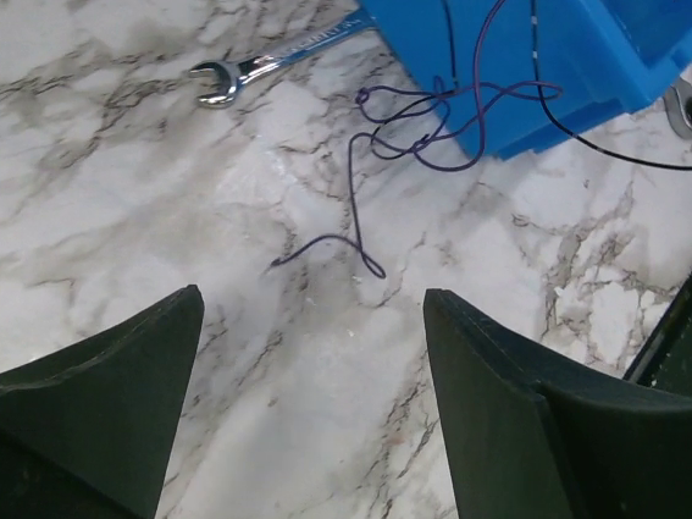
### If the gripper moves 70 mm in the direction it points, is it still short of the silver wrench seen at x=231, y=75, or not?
Yes

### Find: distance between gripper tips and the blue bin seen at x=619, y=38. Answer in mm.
158

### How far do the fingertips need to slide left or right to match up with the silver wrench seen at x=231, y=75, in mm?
left 48

